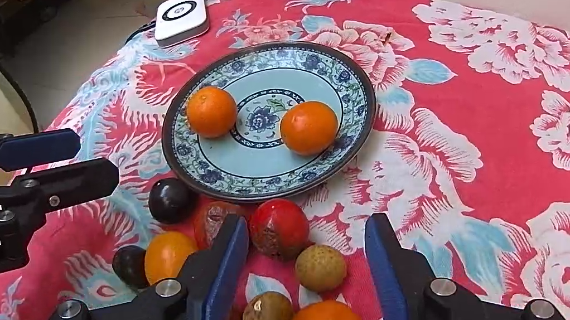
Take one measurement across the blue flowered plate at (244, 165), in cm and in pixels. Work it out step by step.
True span ≈ 14.8 cm
Opposite edges: (162, 142), (375, 101)
Apparent span = √((375 - 162)² + (142 - 101)²) = 217 px
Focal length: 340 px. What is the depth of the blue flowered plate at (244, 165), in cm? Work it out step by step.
Depth = focal length × true span / apparent span = 340 × 14.8 / 217 = 23.2 cm
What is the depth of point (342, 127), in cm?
22.5
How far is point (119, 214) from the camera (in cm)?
20.4
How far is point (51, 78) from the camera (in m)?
1.423
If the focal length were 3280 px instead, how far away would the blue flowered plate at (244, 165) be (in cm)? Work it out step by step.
Depth = focal length × true span / apparent span = 3280 × 14.8 / 217 = 223.7 cm
